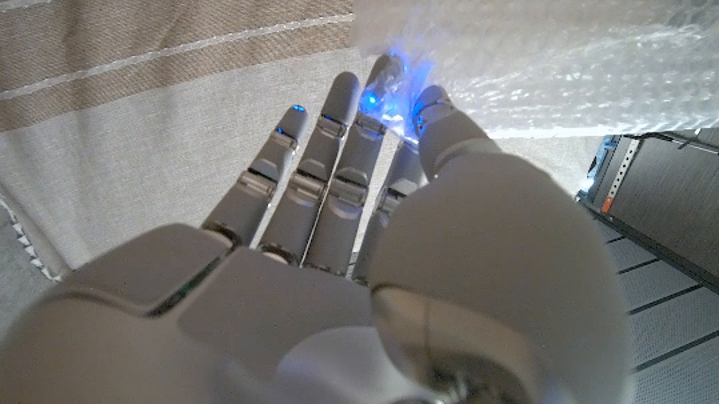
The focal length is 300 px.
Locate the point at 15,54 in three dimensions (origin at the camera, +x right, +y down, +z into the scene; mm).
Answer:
(-577, -230, 468)

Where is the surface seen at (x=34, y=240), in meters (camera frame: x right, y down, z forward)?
(-0.725, 0.079, 0.628)

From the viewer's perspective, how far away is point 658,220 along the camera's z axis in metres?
1.824

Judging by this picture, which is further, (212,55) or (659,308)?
(659,308)

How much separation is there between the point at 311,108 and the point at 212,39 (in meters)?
0.228

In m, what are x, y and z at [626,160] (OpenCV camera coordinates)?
(1.617, -0.234, 1.876)

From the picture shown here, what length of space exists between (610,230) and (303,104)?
88.00 inches

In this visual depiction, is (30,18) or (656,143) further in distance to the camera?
(656,143)

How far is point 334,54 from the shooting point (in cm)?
63.0

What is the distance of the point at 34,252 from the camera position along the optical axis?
2.074ft

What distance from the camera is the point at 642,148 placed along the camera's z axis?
1.803 metres

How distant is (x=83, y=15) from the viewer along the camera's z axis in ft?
1.549

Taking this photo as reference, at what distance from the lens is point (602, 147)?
6.469 ft

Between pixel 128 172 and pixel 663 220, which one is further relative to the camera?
pixel 663 220

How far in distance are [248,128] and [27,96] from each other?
1.238 ft

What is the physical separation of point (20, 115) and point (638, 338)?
2284mm

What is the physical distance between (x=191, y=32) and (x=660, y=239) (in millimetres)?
2508

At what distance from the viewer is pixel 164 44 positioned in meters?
0.529

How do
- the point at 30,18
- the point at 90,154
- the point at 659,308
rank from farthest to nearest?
the point at 659,308 > the point at 90,154 > the point at 30,18

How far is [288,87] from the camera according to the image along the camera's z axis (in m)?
0.635

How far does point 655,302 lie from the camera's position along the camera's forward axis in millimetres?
1616

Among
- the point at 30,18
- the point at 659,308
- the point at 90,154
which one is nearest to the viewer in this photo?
the point at 30,18

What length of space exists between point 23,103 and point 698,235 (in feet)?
8.943
